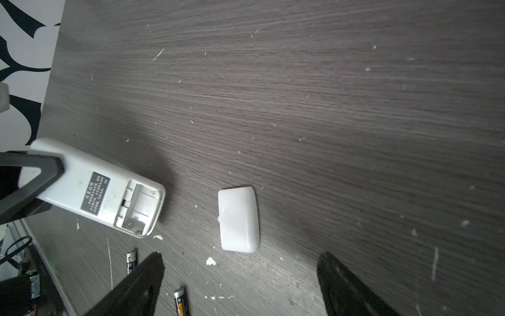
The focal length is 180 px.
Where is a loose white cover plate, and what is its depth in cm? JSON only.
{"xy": [238, 218], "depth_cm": 14.8}
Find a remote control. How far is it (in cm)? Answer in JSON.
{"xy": [92, 188], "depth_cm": 17.0}
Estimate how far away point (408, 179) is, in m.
0.104
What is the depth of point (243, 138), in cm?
16.0
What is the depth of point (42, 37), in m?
0.457
